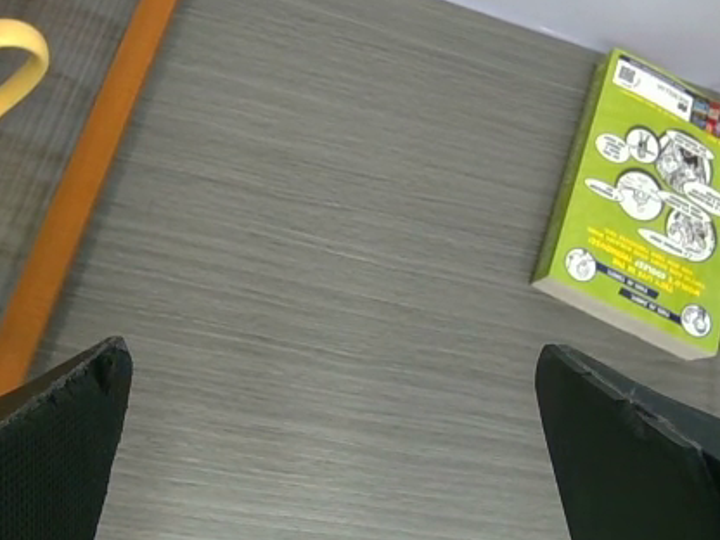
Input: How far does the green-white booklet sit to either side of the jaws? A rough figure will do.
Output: 20 centimetres right
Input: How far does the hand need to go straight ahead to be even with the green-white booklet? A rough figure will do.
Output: 22 centimetres
